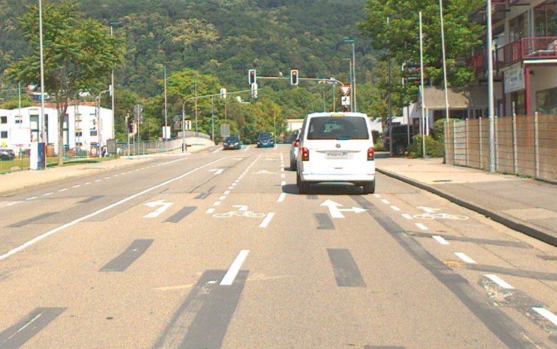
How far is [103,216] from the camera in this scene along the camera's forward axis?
1798cm

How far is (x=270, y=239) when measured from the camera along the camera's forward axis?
45.9 ft

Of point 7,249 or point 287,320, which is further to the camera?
point 7,249

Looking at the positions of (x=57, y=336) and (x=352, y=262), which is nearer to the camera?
(x=57, y=336)

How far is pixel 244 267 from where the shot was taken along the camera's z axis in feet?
36.6

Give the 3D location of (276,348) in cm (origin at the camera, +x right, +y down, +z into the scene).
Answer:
(-2, 117, 710)

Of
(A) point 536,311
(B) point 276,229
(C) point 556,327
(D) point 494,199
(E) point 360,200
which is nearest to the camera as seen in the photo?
(C) point 556,327

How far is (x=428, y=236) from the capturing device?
574 inches

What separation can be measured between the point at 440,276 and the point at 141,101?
56.2 meters

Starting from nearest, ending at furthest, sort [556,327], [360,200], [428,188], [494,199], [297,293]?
[556,327] < [297,293] < [494,199] < [360,200] < [428,188]

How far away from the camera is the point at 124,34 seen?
54051 mm

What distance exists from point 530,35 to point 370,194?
30.4m

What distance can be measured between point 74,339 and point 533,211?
37.5 feet

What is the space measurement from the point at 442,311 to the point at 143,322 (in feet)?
8.39

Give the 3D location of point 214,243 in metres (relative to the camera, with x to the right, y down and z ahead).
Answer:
(-0.87, 0.88, 13.51)

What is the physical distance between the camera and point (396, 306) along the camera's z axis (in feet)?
29.0

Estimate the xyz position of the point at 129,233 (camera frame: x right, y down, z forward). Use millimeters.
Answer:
(-2248, 846, 14907)

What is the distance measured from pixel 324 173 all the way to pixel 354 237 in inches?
391

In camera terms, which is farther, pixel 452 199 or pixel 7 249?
pixel 452 199

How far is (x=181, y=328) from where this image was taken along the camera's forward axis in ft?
25.6

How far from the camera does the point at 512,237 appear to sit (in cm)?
1456

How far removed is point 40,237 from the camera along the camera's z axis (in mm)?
14758

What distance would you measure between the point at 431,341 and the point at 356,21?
48.9 meters
